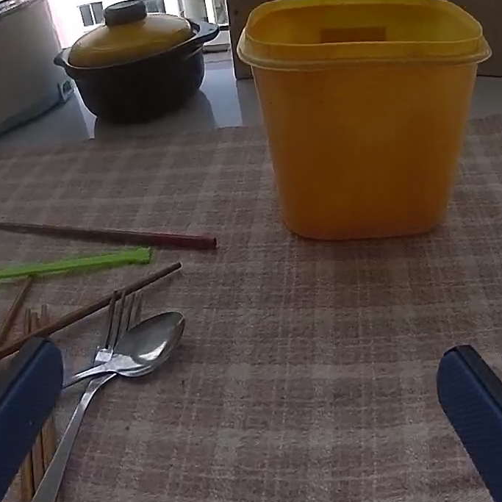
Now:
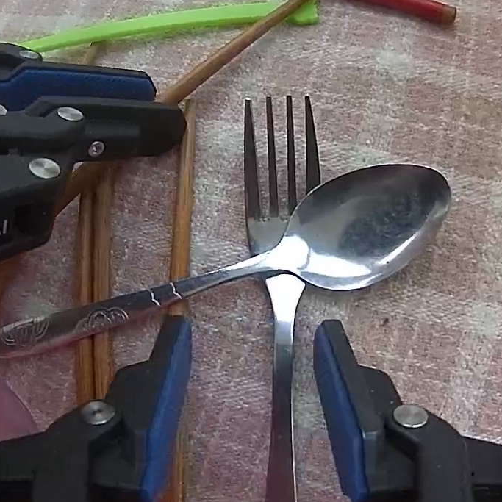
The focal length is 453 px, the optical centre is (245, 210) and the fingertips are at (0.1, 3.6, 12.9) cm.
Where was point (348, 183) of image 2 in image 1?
[148, 324]
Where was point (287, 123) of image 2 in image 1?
[129, 303]
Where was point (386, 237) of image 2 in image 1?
[157, 346]
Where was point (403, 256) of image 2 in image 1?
[163, 353]
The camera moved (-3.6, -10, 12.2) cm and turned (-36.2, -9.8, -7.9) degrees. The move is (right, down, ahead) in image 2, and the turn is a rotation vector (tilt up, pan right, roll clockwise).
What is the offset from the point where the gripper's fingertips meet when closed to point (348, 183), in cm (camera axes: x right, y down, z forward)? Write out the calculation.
Match in image 1: (148, 324)
Lens distortion: small
With the camera's turn undone = (148, 324) rotated by (36.2, 9.8, 7.9) degrees = (232, 17)
Shift in y = 17 - 183 = -166 px
Pixels from centre = 17 - 210 = -193 px
Depth = (focal length · move down - pixels from centre · move ahead) / shift = (453 · (-10) - (-193) · 12.2) / (-166) = (-4530 - (-2354.6)) / (-166) = -2175.4 / (-166) = 13.1 cm
Right of the camera = (x - centre x) · depth / focal length = (348 - 245) · 13.1 / 453 = 3.0 cm
Down from the camera = (y - centre y) · depth / focal length = (183 - 210) · 13.1 / 453 = -0.8 cm
Offset = (right, down, depth) - fingertips = (3.0, -0.8, 13.1) - (0.1, 3.6, 12.9) = (2.9, -4.4, 0.2) cm
If I closed now, would that point be between the fingertips? no
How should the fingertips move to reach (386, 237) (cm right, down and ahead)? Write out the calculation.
Match in image 1: (157, 346)
Lens distortion: small
With the camera's turn undone = (157, 346) rotated by (36.2, 9.8, 7.9) degrees = (240, 42)
Shift in y = 42 - 237 = -195 px
Pixels from centre = 42 - 210 = -168 px
Depth = (focal length · move down - pixels from centre · move ahead) / shift = (453 · (-10) - (-168) · 12.2) / (-195) = (-4530 - (-2049.6)) / (-195) = -2480.4 / (-195) = 12.7 cm
Right of the camera ≈ 4.1 cm
Down from the camera ≈ 0.8 cm
Offset = (right, down, depth) - fingertips = (4.1, 0.8, 12.7) - (0.1, 3.6, 12.9) = (4.0, -2.8, -0.2) cm
If I closed now, would that point be between the fingertips? no
